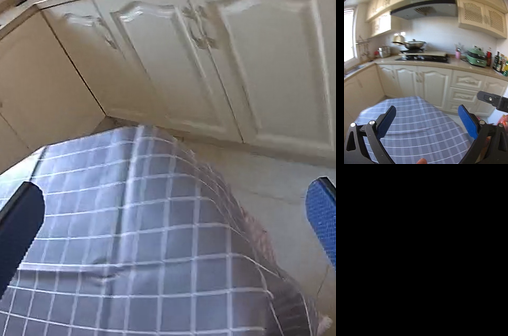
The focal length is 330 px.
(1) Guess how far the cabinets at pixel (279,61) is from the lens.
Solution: 0.81 m
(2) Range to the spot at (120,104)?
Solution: 1.54 m
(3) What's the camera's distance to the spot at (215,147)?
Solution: 1.39 m
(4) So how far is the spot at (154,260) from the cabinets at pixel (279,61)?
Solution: 0.68 m
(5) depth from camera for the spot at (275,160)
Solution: 1.22 m
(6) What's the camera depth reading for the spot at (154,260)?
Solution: 0.33 m
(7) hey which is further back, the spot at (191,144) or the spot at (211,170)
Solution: the spot at (191,144)
